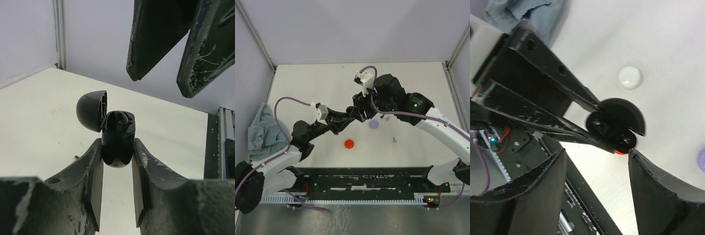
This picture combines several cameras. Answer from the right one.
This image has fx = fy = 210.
Width of the white round case at x=631, y=77 greater than 3 cm? Answer yes or no.
Yes.
Tell me how far into the scene the white round case at x=631, y=77 sits, measured from the camera. Answer in a sentence.
That's 45.2 cm.
